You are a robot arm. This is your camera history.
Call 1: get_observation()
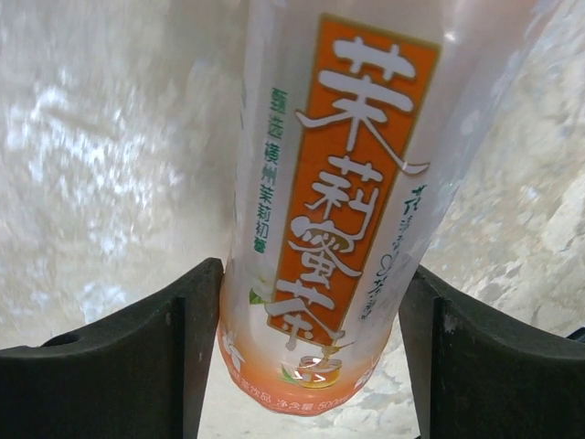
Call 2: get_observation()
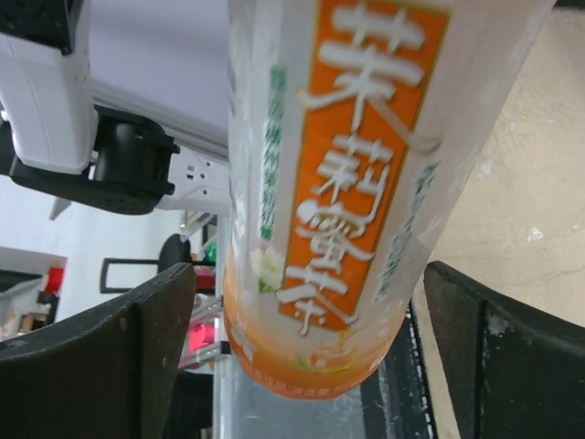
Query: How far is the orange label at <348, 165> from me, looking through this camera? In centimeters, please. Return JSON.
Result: {"result_cm": 7.0}
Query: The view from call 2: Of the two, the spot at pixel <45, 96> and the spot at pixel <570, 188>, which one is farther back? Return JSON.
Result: {"result": "spot at pixel <570, 188>"}
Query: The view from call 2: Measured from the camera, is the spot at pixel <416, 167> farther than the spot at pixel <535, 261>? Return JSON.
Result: {"result": false}
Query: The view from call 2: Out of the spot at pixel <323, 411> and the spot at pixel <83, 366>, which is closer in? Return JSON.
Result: {"result": "spot at pixel <83, 366>"}
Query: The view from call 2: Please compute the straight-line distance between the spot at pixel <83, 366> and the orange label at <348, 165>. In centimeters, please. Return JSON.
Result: {"result_cm": 6.5}
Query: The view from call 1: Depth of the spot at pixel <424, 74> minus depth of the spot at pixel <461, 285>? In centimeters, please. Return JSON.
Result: {"result_cm": -13.9}
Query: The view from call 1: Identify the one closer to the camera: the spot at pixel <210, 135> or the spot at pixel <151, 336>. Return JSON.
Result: {"result": "spot at pixel <151, 336>"}
